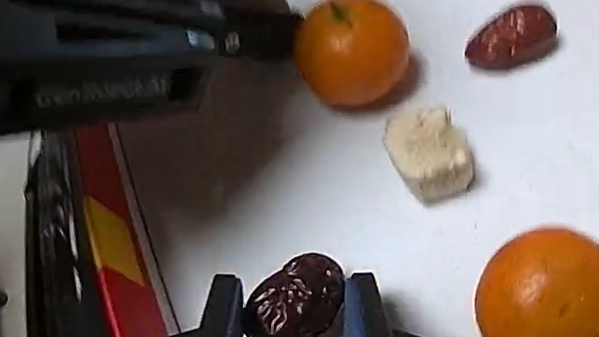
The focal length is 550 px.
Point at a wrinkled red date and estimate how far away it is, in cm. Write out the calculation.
Pixel: (295, 301)
Edges: (268, 277), (325, 334)
Apparent span = √((325 - 268)² + (334 - 277)²) = 81 px
Physical span ≈ 1.9 cm
Depth = focal length · physical span / apparent span = 550 · 1.9 / 81 = 12.9 cm
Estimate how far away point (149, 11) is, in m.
0.13
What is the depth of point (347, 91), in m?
0.15
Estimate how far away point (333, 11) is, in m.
0.15
